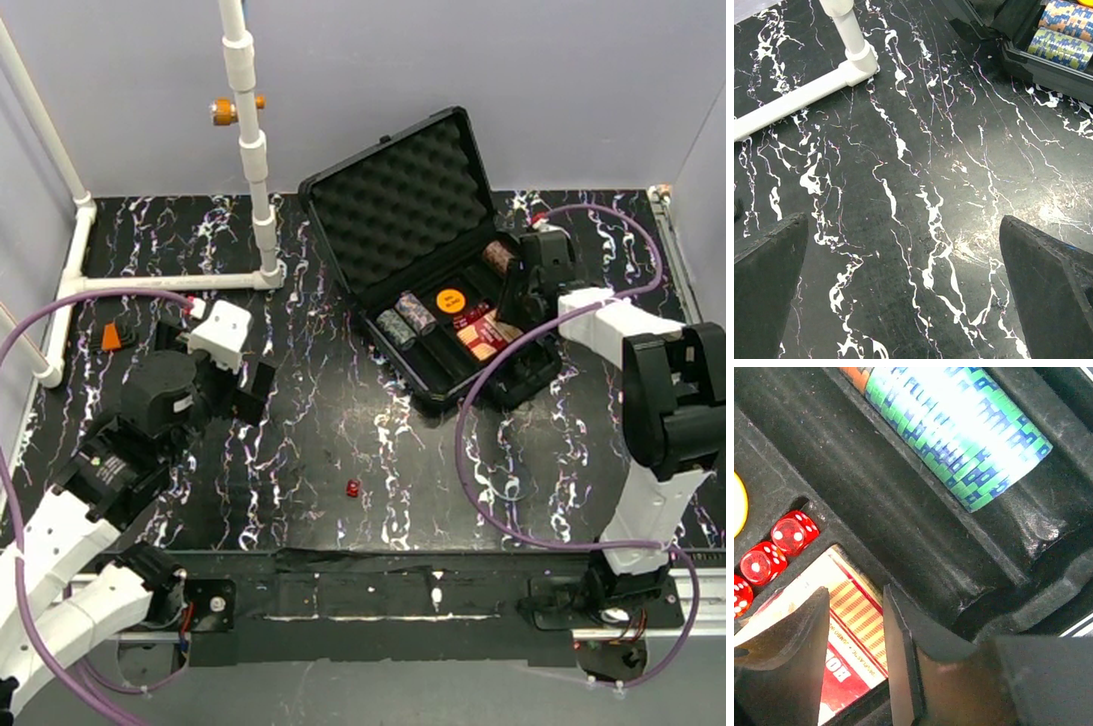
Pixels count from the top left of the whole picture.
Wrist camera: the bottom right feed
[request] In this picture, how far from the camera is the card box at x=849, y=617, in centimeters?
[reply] 15.0cm
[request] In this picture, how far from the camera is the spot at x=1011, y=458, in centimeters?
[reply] 13.0cm
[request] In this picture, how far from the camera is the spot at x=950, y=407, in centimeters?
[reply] 12.8cm
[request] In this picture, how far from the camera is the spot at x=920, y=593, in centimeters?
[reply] 16.6cm
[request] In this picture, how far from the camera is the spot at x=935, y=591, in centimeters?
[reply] 16.6cm
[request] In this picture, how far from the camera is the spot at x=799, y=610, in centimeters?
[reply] 10.4cm
